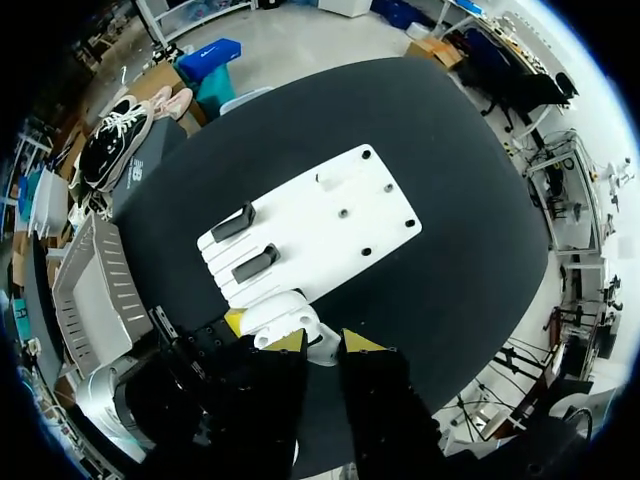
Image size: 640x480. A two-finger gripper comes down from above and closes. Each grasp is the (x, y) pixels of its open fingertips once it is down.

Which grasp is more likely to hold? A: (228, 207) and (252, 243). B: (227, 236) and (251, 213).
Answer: A

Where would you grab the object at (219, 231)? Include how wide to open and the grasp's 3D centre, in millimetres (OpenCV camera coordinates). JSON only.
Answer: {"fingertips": [[231, 213], [245, 239]], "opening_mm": 42, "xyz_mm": [-116, -34, 266]}

